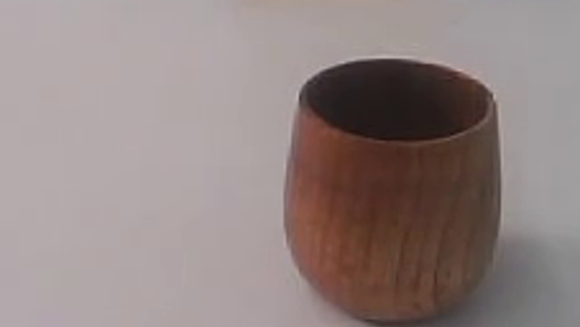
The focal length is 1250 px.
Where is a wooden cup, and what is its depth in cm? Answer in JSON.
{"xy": [412, 116], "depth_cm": 46.5}
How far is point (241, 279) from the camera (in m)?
0.479
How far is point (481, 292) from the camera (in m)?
0.468
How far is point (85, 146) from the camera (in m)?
0.576
